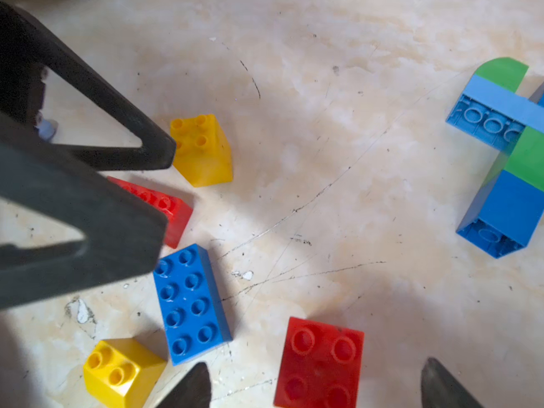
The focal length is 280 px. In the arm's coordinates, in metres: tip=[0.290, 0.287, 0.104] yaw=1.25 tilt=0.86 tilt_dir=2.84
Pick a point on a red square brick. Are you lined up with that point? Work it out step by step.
Red square brick: at (318, 368)
Spot straight below the gripper: (312, 378)
Offset right in the image ≈ 0.002 m
Offset up in the image ≈ 0.003 m
Image right, in the arm's axes = (cos(yaw), sin(yaw)) = (cos(1.25), sin(1.25)) = (0.315, 0.949)
Image up, in the arm's axes = (-sin(yaw), cos(yaw)) = (-0.949, 0.315)
Move = offset right × image right + offset up × image up = 0.002 × (0.315, 0.949) + 0.003 × (-0.949, 0.315) = (-0.002, 0.003) m
New position = tip + move = (0.290, 0.287) + (-0.002, 0.003) = (0.288, 0.290) m
Distance to move = √((-0.002)² + 0.003²) = 0.004 m
Lined up (within 0.02 m)? 0.004 < 0.02, so yes
